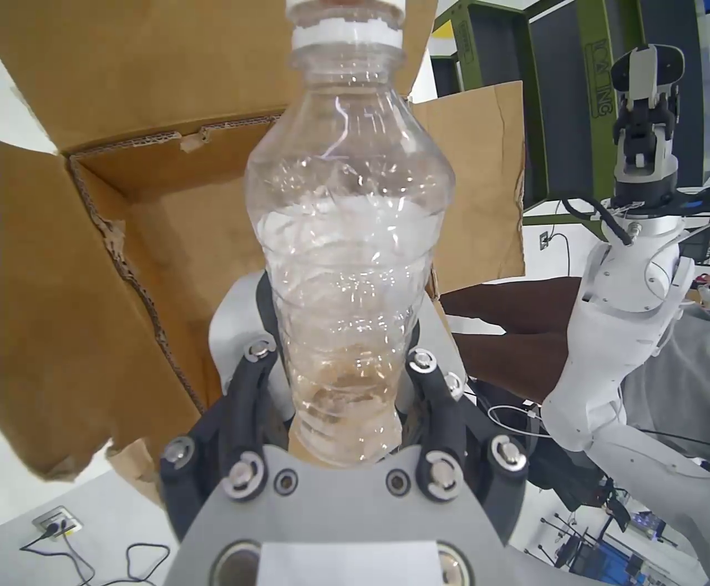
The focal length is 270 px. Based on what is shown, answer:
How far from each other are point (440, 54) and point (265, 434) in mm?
1626

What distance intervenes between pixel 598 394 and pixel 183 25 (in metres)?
0.629

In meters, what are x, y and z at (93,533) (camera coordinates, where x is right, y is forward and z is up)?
(-0.918, 0.839, -0.864)

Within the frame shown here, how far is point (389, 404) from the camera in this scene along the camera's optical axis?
109 millimetres

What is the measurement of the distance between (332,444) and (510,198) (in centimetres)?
33.4

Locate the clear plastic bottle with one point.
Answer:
[344, 232]

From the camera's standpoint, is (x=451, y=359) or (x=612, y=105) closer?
(x=451, y=359)

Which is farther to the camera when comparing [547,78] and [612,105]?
[547,78]

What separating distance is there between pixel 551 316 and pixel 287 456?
940mm

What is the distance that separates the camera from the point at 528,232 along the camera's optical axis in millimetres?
1771

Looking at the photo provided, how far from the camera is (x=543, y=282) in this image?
0.862 m

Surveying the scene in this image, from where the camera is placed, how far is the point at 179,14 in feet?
0.447

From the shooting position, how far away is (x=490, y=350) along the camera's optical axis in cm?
84.8

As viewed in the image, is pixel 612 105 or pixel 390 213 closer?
pixel 390 213

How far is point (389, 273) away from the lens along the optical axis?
83 mm

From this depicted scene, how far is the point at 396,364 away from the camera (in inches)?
4.02

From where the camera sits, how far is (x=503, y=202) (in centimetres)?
31.2

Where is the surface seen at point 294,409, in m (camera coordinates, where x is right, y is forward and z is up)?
(-0.020, 0.104, -0.045)
